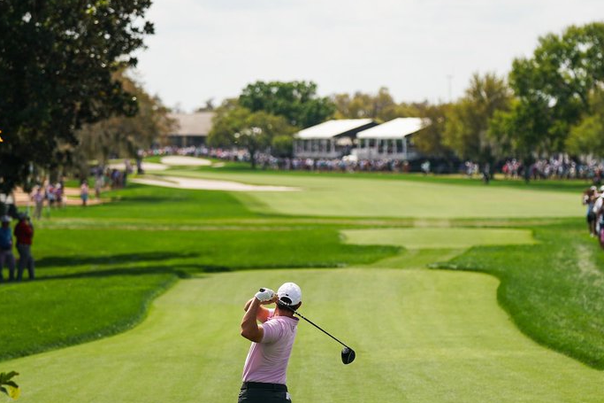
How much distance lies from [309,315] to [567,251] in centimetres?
1860

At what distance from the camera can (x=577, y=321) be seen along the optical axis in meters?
27.1

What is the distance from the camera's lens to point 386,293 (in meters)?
33.2

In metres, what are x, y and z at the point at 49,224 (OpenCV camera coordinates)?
(-12.71, 1.16, 67.41)

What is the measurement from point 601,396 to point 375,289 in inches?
641

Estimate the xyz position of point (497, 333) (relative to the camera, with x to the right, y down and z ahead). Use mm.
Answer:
(3843, 2592, 25978)

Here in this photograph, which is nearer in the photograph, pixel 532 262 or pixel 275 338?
pixel 275 338

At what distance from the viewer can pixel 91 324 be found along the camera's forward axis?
28168 mm

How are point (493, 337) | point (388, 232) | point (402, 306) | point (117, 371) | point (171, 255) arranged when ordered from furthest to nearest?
point (388, 232)
point (171, 255)
point (402, 306)
point (493, 337)
point (117, 371)

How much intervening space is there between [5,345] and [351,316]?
749cm

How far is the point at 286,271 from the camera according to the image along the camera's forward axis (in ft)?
135

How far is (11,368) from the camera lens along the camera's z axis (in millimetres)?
21797

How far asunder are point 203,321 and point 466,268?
535 inches

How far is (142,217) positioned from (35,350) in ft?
164

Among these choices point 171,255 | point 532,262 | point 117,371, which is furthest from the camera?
point 171,255

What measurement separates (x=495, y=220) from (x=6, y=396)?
53.6 meters

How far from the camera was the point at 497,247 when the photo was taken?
48.6 metres

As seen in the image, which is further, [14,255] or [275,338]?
[14,255]

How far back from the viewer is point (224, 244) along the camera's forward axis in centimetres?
5373

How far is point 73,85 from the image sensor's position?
135 ft

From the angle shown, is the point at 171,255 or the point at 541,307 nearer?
the point at 541,307

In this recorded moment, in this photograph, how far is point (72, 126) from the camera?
48.9 meters

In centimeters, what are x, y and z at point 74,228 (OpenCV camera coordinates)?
(-1111, 130, 6529)
